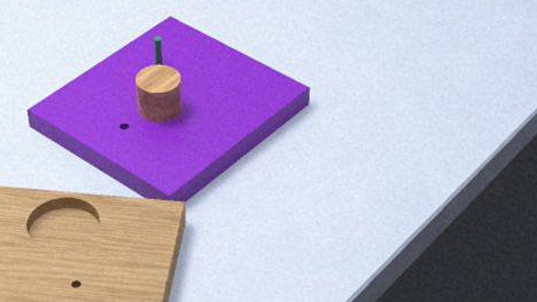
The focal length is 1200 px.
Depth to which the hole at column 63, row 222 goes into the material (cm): 1.0
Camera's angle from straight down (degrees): 48
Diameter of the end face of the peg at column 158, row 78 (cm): 3.1
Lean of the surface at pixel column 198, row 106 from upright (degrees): 90
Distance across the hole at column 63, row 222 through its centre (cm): 4.6
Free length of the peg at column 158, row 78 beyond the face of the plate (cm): 2.6
